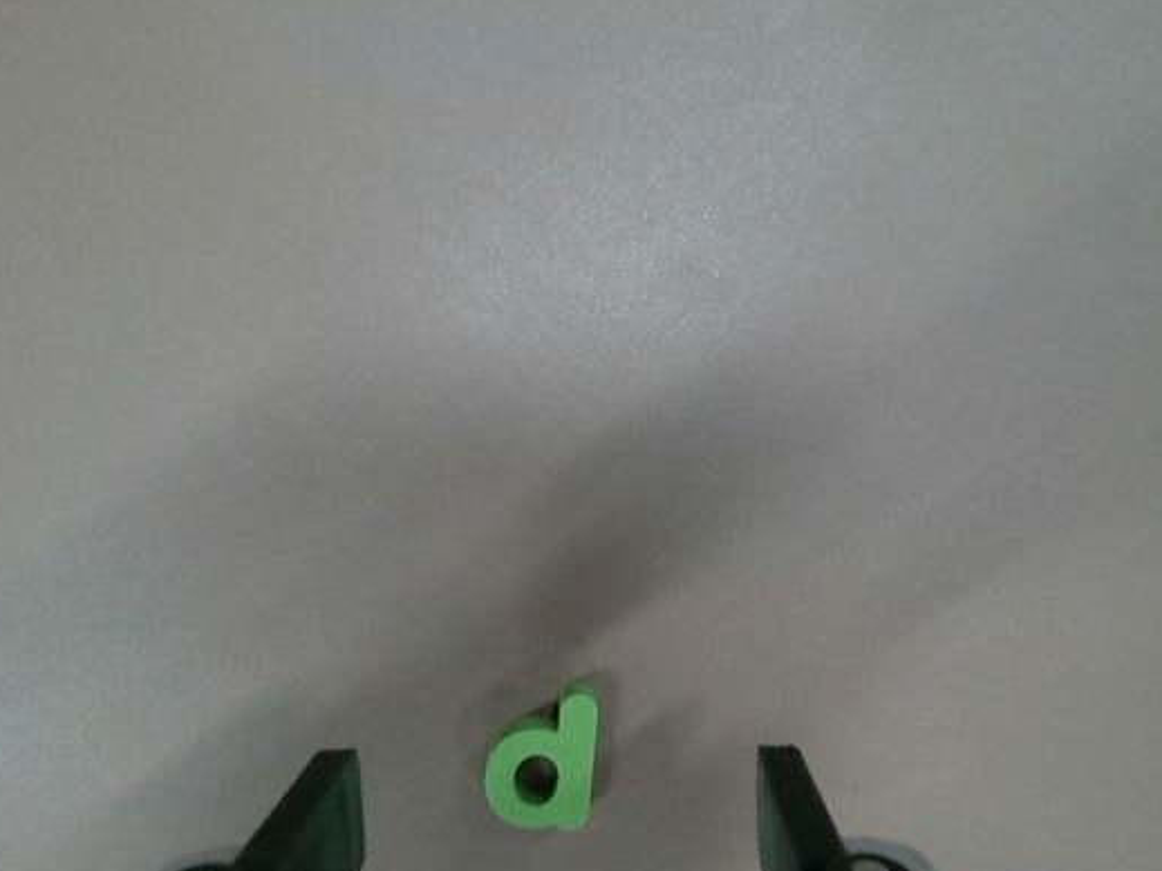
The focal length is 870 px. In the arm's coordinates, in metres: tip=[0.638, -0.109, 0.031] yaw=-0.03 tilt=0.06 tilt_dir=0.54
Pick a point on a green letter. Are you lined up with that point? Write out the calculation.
Green letter: at (547, 762)
Spot straight below the gripper: (559, 715)
Offset right in the picture ≈ -0.003 m
Offset up in the picture ≈ -0.014 m
Picture right, in the arm's axes = (cos(yaw), sin(yaw)) = (cos(-0.03), sin(-0.03)) = (1.000, -0.030)
Picture up, in the arm's axes = (-sin(yaw), cos(yaw)) = (0.030, 1.000)
Move = offset right × picture right + offset up × picture up = -0.003 × (1.000, -0.030) + (-0.014) × (0.030, 1.000) = (-0.003, -0.014) m
New position = tip + move = (0.638, -0.109) + (-0.003, -0.014) = (0.635, -0.123) m
Distance to move = √((-0.003)² + (-0.014)²) = 0.014 m
Lined up (within 0.02 m)? 0.014 < 0.02, so yes
